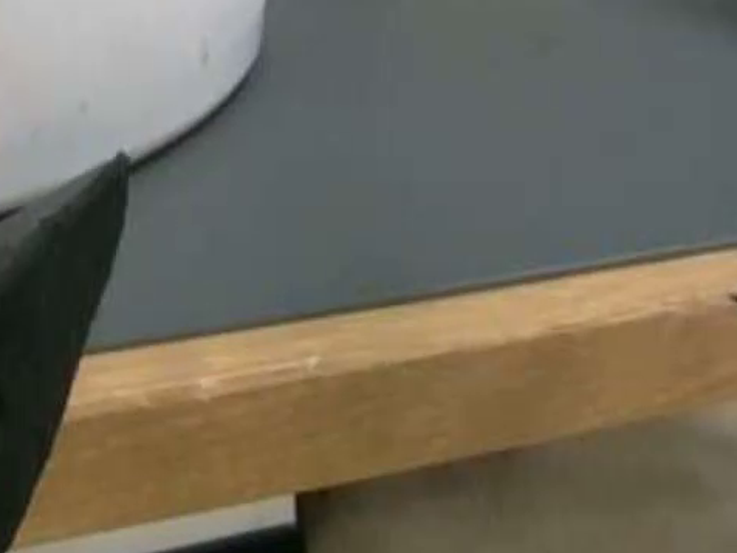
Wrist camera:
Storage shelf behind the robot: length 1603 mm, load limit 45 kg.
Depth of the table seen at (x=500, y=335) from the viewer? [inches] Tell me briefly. Estimated at 5.9 inches.
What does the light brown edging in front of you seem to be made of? It seems to be made of wood.
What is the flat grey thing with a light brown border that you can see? It is a tabletop.
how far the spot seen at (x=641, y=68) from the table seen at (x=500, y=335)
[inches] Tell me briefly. Just about 5.2 inches.
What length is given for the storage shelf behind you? The storage shelf's length is given as 1603 mm.
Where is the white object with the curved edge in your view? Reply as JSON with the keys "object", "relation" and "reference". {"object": "white object with a curved edge", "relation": "on", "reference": "grey surface"}
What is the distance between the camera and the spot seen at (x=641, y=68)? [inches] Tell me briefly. I'd estimate 9.7 inches.
